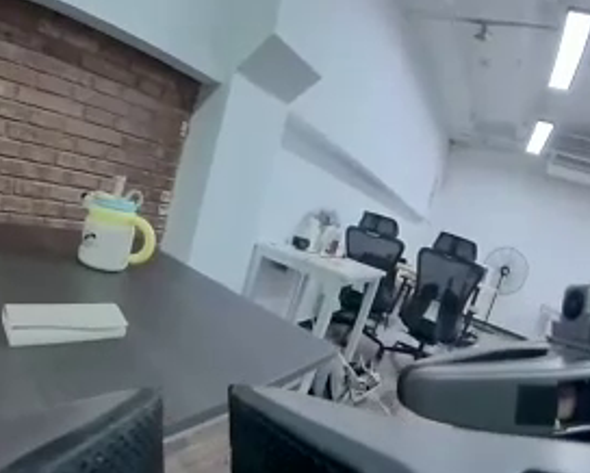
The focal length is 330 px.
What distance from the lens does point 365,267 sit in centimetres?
228.6

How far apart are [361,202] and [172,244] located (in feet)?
7.263

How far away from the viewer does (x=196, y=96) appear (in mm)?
1280

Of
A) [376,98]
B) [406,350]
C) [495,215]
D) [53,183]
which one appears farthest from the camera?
[495,215]

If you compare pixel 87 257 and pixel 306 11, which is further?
pixel 306 11

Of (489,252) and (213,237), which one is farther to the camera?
(489,252)

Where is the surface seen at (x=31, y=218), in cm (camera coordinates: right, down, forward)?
(-83.9, -6.0, 83.0)

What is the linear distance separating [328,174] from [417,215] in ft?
9.473

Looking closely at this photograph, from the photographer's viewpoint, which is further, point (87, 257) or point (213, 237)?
point (213, 237)

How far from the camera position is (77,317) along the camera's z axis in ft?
1.168

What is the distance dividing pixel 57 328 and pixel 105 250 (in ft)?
1.052

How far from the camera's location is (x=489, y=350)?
19.2 centimetres

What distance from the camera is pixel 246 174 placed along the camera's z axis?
1408 mm

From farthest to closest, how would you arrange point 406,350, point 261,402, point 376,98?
point 406,350 > point 376,98 > point 261,402

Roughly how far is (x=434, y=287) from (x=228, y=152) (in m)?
2.028

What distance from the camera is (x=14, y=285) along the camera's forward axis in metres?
0.400

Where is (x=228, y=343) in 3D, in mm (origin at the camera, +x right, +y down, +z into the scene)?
(-102, 177, 515)

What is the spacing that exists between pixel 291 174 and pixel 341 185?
0.755 meters

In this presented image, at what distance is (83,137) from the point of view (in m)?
0.918

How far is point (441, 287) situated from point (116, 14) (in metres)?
2.660

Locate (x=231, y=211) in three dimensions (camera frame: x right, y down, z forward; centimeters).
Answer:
(-26.9, -10.8, 138.5)

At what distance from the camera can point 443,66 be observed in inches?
143.32

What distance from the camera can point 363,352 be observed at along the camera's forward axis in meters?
2.863
